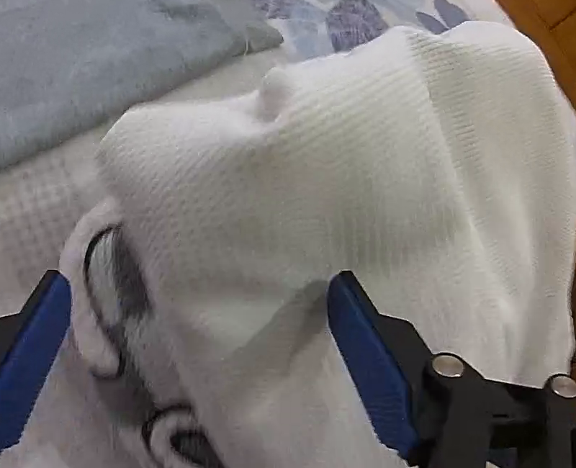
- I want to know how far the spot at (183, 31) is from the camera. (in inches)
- Depth: 11.9 in.
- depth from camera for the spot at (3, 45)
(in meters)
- Somewhere near 0.227 m.
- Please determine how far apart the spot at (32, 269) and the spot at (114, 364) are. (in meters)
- 0.095 m
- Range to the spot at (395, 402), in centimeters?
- About 7.8 cm from the camera.
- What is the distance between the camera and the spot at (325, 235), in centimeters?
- It's about 12.1 cm away.
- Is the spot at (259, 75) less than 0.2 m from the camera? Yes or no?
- no
